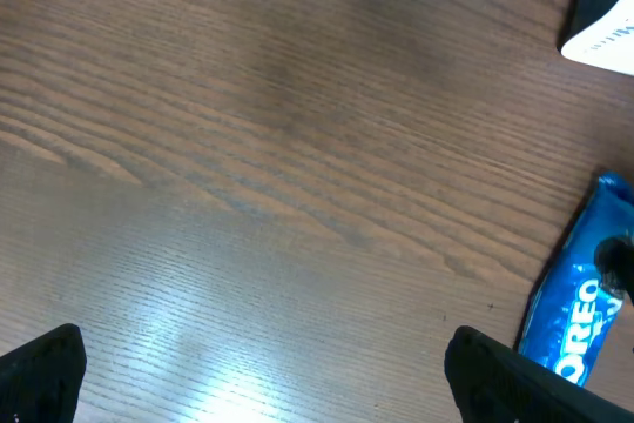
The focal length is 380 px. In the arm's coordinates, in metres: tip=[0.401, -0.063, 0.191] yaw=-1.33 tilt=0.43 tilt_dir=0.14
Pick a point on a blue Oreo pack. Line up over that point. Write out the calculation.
Blue Oreo pack: at (572, 315)
Where the gripper would land: (250, 247)
Error right in the picture ≈ 0.245 m
Error up in the picture ≈ -0.048 m
Picture right, in the arm's axes = (cos(yaw), sin(yaw)) = (cos(-1.33), sin(-1.33)) = (0.238, -0.971)
Picture up, in the arm's axes = (-sin(yaw), cos(yaw)) = (0.971, 0.238)
Move = error right * picture right + error up * picture up = 0.245 * (0.238, -0.971) + (-0.048) * (0.971, 0.238) = (0.012, -0.249) m
Goal = tip + move = (0.401, -0.063) + (0.012, -0.249) = (0.413, -0.312) m
Length of the move = sqrt(0.012^2 + (-0.249)^2) = 0.249 m
Already lined up (within 0.02 m)? 0.249 >= 0.02, so no
